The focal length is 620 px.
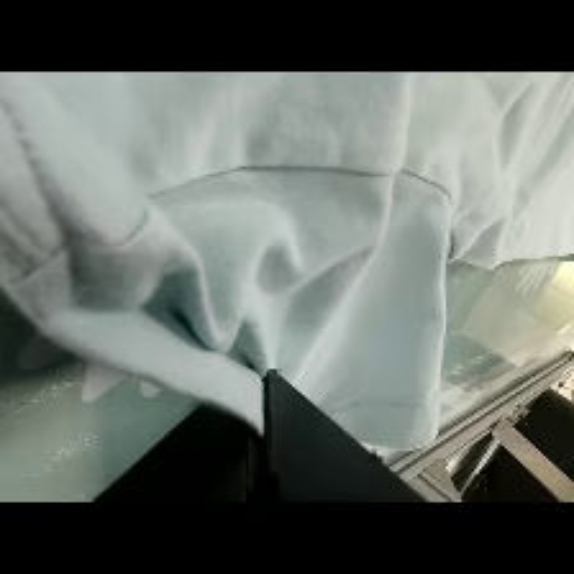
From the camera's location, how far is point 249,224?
150 millimetres

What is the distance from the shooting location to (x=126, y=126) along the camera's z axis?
118 millimetres

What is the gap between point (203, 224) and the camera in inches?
5.64

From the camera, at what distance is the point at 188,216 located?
14.2cm

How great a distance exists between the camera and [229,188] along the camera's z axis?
0.15 metres

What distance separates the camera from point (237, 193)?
150 mm

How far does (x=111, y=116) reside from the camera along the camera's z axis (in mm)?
113
